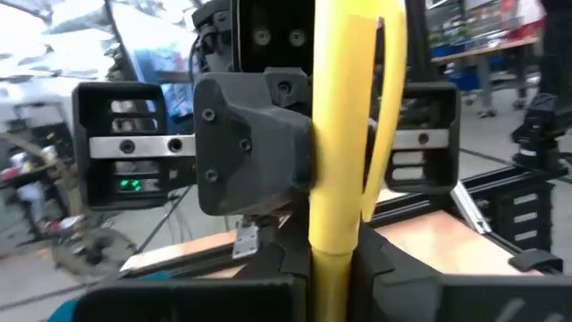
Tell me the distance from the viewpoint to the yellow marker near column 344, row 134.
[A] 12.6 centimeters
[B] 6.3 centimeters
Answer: [B] 6.3 centimeters
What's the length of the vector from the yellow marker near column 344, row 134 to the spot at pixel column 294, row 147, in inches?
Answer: 0.5 inches
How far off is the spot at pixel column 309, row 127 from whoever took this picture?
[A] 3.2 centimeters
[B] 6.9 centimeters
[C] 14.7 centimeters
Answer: [B] 6.9 centimeters
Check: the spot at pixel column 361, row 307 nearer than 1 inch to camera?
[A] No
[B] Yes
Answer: [A] No
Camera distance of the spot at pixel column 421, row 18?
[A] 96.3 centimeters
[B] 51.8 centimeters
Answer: [B] 51.8 centimeters
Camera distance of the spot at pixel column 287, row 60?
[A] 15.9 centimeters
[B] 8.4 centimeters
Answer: [A] 15.9 centimeters
